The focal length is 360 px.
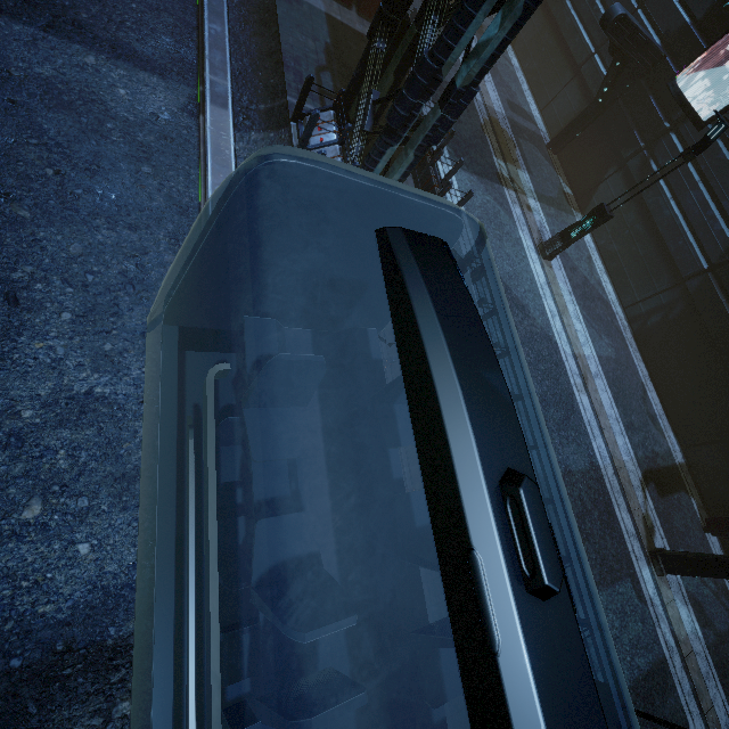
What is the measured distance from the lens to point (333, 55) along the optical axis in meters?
11.8

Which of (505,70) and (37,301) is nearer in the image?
(37,301)

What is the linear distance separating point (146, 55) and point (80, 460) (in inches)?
405

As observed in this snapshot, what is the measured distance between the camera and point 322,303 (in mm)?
4234

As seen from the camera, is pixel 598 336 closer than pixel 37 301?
No

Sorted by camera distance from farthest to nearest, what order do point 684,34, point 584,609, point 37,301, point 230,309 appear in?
1. point 684,34
2. point 584,609
3. point 37,301
4. point 230,309

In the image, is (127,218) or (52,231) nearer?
(52,231)

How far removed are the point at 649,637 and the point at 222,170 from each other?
15.9m

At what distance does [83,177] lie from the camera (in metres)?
7.59

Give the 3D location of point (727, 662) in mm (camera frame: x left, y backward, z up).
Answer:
(-10731, -10781, -8810)

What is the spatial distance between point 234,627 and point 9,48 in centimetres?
1199

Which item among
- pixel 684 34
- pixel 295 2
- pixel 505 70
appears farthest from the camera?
pixel 505 70

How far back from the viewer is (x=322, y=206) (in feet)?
9.20

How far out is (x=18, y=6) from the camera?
8.21 meters

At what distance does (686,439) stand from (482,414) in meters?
17.1

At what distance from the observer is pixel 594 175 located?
56.5 ft

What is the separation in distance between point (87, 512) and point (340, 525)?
489 cm

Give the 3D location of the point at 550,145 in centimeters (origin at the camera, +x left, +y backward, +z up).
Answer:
(-933, -1827, 1099)

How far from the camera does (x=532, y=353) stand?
1142 cm

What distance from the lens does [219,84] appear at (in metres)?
9.38

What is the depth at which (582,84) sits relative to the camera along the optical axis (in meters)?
17.8

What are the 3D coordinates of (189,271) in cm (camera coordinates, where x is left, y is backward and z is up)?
(159, -331, 84)

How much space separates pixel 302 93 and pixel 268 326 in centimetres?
840
